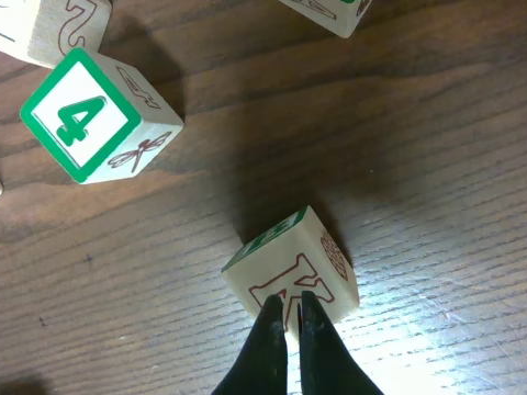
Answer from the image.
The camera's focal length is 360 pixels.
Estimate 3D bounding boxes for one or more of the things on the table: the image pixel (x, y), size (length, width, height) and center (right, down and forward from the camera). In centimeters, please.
1. white wooden block: [96, 114]; [3.2, 3.2, 3.0]; [-5.0, -2.6, 12.2] cm

